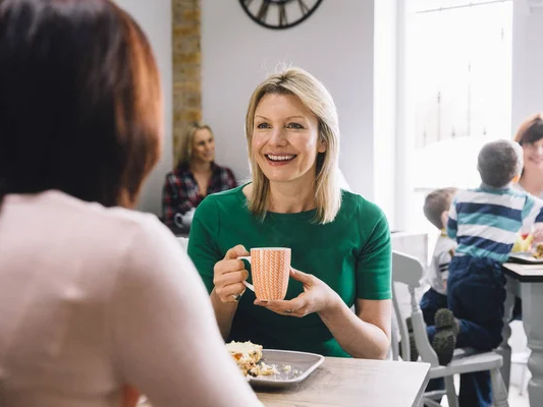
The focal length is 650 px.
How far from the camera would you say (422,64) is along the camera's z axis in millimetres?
4480

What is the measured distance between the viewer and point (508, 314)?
2.88 meters

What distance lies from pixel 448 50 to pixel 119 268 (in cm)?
424

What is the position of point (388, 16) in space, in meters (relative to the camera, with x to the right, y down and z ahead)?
(0.80, -1.28, 4.41)

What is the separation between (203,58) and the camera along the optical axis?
493cm

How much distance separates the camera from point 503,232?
2844 millimetres

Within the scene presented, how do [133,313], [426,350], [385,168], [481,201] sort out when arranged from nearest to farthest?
[133,313], [426,350], [481,201], [385,168]

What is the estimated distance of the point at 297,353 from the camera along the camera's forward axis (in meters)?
1.21

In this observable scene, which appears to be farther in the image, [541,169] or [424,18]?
[424,18]

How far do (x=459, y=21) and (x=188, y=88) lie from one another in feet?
6.65

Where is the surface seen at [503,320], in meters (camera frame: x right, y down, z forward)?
(1.03, 0.52, 2.86)

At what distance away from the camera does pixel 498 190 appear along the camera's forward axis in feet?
9.62

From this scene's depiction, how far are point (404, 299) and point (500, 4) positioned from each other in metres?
2.06

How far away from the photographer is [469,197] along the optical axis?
2977 millimetres

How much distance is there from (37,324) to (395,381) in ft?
2.54

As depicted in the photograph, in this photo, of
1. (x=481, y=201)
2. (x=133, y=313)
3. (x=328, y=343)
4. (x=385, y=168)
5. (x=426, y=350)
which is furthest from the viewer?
(x=385, y=168)

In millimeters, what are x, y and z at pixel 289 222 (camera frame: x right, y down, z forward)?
(45, 46, 1580)

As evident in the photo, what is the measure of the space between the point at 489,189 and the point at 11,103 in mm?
2731

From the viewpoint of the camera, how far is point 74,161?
51cm

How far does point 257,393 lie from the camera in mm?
1065

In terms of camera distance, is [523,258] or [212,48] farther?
[212,48]

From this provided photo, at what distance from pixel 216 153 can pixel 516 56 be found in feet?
7.19

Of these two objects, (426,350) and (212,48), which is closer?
(426,350)
